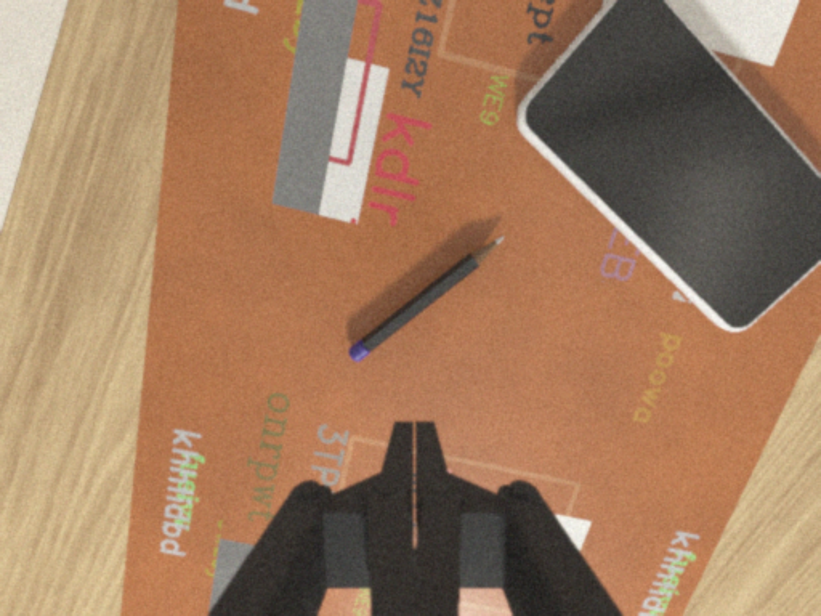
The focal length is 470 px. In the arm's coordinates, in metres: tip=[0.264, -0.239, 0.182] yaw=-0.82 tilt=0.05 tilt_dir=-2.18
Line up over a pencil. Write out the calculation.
Pencil: pixel (420, 302)
Where the gripper would land: (411, 333)
Offset right in the image ≈ 0.004 m
Offset up in the image ≈ 0.016 m
Image right, in the arm's axes = (cos(yaw), sin(yaw)) = (cos(-0.82), sin(-0.82)) = (0.682, -0.731)
Image up, in the arm's axes = (-sin(yaw), cos(yaw)) = (0.731, 0.682)
Move = offset right * image right + offset up * image up = 0.004 * (0.682, -0.731) + 0.016 * (0.731, 0.682) = (0.014, 0.008) m
Target = tip + move = (0.264, -0.239) + (0.014, 0.008) = (0.278, -0.231) m
Distance to move = sqrt(0.014^2 + 0.008^2) = 0.016 m
Lined up before moving (within 0.02 m)? 0.016 < 0.02, so yes
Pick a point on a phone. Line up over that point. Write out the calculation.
Phone: pixel (679, 159)
Where the gripper would land: (411, 333)
Offset right in the image ≈ 0.109 m
Offset up in the image ≈ 0.076 m
Image right, in the arm's axes = (cos(yaw), sin(yaw)) = (cos(-0.82), sin(-0.82)) = (0.682, -0.731)
Image up, in the arm's axes = (-sin(yaw), cos(yaw)) = (0.731, 0.682)
Move = offset right * image right + offset up * image up = 0.109 * (0.682, -0.731) + 0.076 * (0.731, 0.682) = (0.130, -0.028) m
Target = tip + move = (0.264, -0.239) + (0.130, -0.028) = (0.394, -0.267) m
Distance to move = sqrt(0.130^2 + (-0.028)^2) = 0.133 m
Lined up before moving (within 0.02 m)? 0.133 >= 0.02, so no
